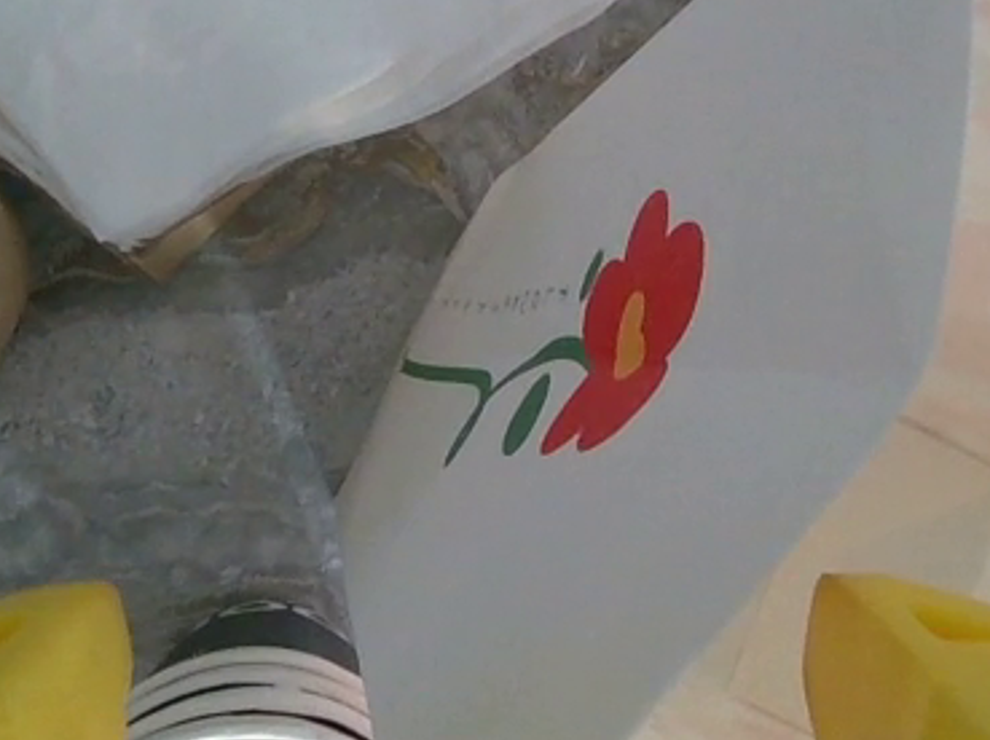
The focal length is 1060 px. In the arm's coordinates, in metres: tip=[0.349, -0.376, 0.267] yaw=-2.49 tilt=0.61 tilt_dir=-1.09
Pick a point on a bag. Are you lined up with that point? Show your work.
Bag: at (757, 269)
Going straight down, the gripper lands at: (370, 471)
Error right in the picture: about 0.032 m
Error up in the picture: about 0.035 m
Picture right, in the arm's axes = (cos(yaw), sin(yaw)) = (cos(-2.49), sin(-2.49)) = (-0.795, -0.606)
Picture up, in the arm's axes = (-sin(yaw), cos(yaw)) = (0.606, -0.795)
Move = error right * picture right + error up * picture up = 0.032 * (-0.795, -0.606) + 0.035 * (0.606, -0.795) = (-0.004, -0.047) m
Target = tip + move = (0.349, -0.376) + (-0.004, -0.047) = (0.345, -0.423) m
Length of the move = sqrt((-0.004)^2 + (-0.047)^2) = 0.047 m
Lined up (within 0.02 m)? 0.047 >= 0.02, so no
